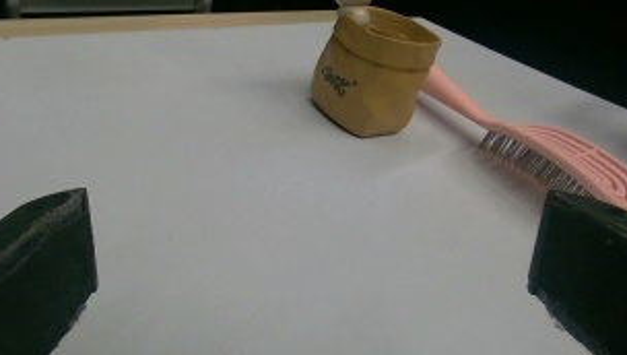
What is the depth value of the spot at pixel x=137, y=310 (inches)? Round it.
7
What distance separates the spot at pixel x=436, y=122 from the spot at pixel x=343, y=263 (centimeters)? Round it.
22
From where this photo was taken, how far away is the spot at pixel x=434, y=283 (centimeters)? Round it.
24
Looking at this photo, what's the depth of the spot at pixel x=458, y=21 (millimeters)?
1265
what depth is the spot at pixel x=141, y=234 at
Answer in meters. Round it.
0.21
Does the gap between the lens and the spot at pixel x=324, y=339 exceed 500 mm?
No.
